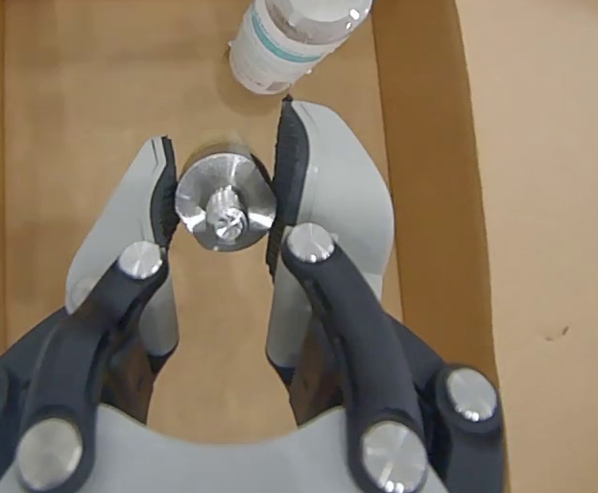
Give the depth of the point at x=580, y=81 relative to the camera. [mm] The range from the camera to the point at x=580, y=81 is 254 millimeters.
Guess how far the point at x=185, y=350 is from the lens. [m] The distance between the lens and the point at x=185, y=350 is 0.244 meters.
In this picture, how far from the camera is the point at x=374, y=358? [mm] The point at x=374, y=358 is at a depth of 77 millimeters.
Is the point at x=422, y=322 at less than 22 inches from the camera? Yes.
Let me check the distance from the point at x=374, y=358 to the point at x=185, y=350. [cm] The straight-line distance between the point at x=374, y=358 and the point at x=185, y=350 is 18.4 centimeters.
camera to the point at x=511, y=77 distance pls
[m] The range from the camera to the point at x=511, y=77 is 0.214 meters.
